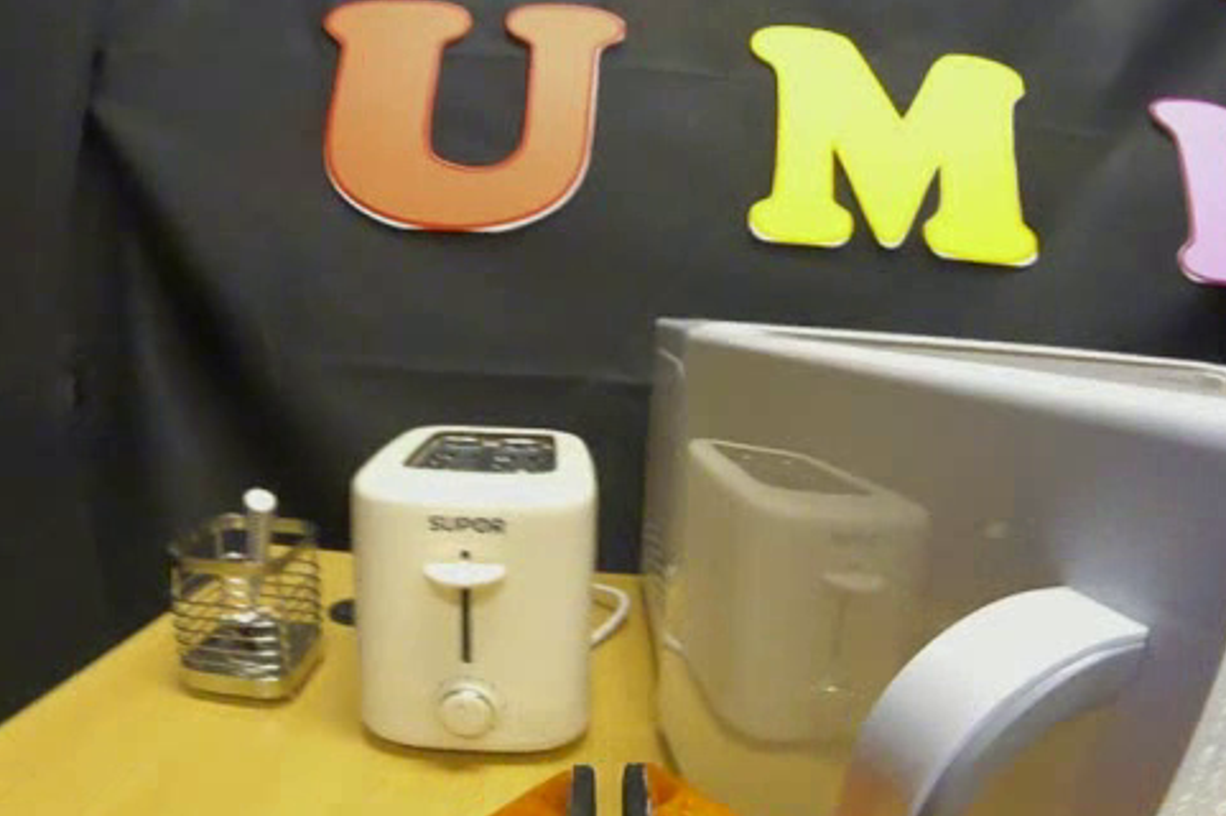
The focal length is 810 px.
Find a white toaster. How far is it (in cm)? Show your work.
Position in the image: (472, 495)
Edges: (355, 589), (590, 589)
Size in pixels = 590 - 355 = 235 px
True size ≈ 11.6 cm
Distance = focal length × true size / size in pixels = 810 × 11.6 / 235 = 40.0 cm
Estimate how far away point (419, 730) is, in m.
0.382
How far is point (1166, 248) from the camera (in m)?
0.856
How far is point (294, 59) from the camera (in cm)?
73.6
